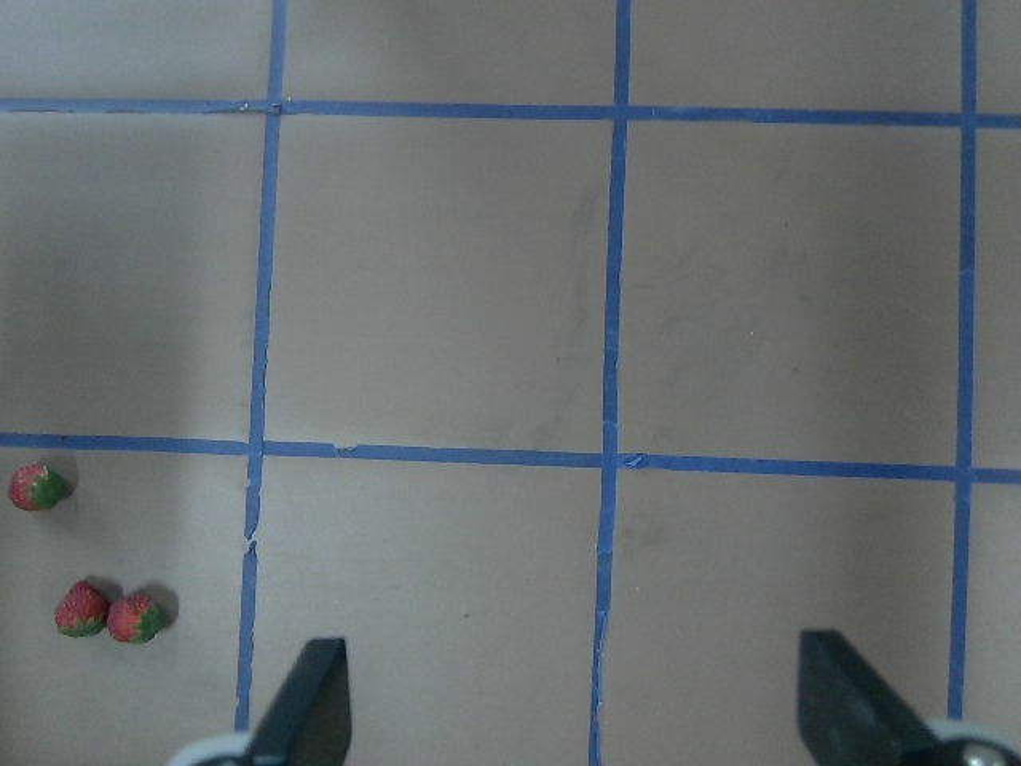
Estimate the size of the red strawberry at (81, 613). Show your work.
Actual size ≈ 3.2 cm
Endpoints: (64, 599), (101, 629)
Apparent size = √((101 - 64)² + (629 - 599)²) = 48 px
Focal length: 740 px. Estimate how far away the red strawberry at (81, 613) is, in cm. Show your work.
Depth = focal length · actual size / apparent size = 740 · 3.2 / 48 = 49.3 cm
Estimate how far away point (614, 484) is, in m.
0.503
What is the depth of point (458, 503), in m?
0.507
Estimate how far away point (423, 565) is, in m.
0.507
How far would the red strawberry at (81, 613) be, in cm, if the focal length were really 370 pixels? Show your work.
Depth = focal length · actual size / apparent size = 370 · 3.2 / 48 = 24.7 cm
